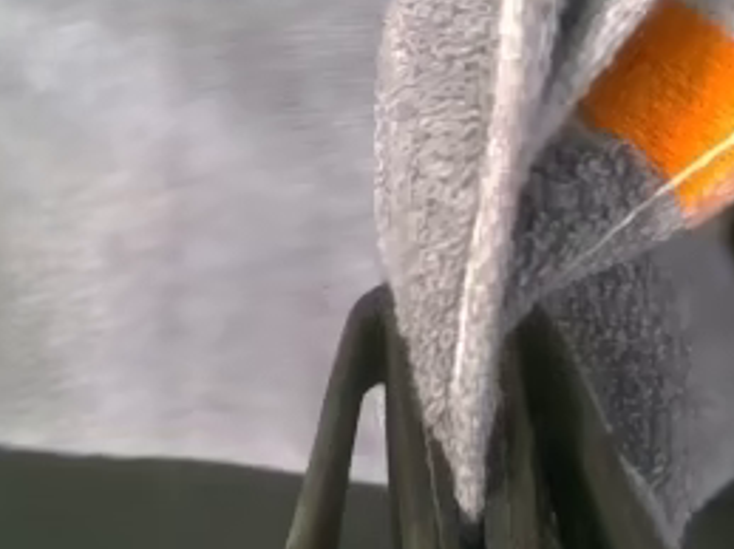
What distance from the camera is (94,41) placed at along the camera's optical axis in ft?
0.775

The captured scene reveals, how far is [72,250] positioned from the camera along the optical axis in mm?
251

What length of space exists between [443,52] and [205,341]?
0.148 m

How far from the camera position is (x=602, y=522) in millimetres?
91

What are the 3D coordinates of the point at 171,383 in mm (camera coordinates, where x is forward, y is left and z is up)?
(251, 54, -30)

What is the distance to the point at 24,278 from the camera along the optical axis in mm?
257

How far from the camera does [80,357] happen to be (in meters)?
0.258

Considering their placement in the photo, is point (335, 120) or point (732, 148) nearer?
point (732, 148)

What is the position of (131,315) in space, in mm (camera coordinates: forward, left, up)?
(250, 64, -11)

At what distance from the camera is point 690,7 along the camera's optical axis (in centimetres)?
11.2

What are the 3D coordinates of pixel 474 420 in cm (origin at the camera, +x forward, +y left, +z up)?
(10.3, -1.2, -1.6)

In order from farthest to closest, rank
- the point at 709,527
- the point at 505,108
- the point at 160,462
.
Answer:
the point at 160,462 → the point at 709,527 → the point at 505,108

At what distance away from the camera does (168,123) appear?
0.772 ft

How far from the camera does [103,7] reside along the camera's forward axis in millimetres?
234

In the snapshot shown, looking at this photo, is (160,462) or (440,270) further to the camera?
(160,462)

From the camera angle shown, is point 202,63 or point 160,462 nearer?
point 202,63

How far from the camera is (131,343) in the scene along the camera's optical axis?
252 millimetres

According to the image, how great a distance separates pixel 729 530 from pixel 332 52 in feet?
0.493

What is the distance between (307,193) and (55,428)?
0.107 m

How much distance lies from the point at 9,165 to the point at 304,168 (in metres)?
0.084

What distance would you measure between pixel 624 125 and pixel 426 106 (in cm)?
2.4

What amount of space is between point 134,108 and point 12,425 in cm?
10.4

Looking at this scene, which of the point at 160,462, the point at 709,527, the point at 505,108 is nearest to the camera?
the point at 505,108
